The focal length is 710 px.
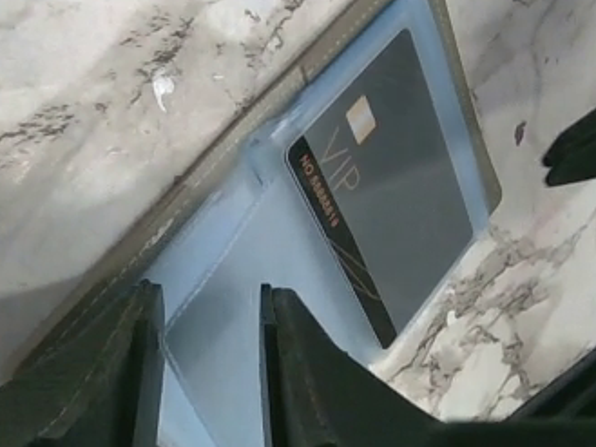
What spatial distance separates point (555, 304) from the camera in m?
0.35

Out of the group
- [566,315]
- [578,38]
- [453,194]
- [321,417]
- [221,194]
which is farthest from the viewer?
[566,315]

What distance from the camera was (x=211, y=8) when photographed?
0.523 ft

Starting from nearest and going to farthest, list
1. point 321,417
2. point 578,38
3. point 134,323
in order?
point 321,417, point 134,323, point 578,38

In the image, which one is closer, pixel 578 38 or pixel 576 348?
pixel 578 38

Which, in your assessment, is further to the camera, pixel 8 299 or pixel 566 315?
pixel 566 315

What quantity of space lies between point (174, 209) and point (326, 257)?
50 mm

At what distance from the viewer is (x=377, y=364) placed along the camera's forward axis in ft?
0.82

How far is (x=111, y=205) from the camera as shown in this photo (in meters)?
0.15

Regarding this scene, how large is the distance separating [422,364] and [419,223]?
0.07 m

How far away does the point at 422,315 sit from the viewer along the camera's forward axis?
263 millimetres

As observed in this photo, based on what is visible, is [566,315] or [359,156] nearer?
[359,156]

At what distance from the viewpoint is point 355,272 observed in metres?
0.21

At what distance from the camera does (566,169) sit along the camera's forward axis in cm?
19.8

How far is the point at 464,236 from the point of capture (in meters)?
0.25

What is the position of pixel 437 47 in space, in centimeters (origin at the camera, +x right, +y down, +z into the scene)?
(4.1, -5.2, 21.2)

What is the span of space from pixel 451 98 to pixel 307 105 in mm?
62

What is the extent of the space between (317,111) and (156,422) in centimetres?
8.7

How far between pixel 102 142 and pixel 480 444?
127mm

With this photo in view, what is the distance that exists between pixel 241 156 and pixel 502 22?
0.413ft

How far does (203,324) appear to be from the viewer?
172 mm

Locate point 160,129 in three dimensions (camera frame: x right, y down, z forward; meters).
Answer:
(-0.031, -0.021, 0.158)

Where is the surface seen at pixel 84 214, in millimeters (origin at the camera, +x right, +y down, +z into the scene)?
(-46, -2, 149)
